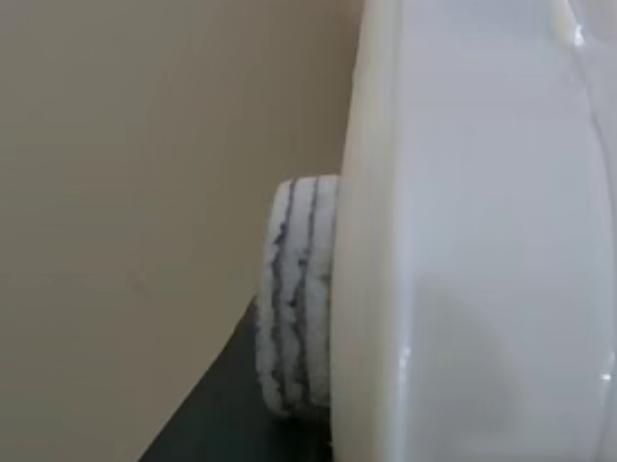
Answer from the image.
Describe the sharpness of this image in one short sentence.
The image is soft and somewhat blurry, with little fine detail.
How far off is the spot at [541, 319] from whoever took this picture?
5.6 cm
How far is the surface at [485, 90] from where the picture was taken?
6.6 cm
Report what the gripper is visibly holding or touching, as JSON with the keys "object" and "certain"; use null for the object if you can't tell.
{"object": null, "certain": false}
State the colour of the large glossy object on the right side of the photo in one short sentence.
The large glossy object is white.
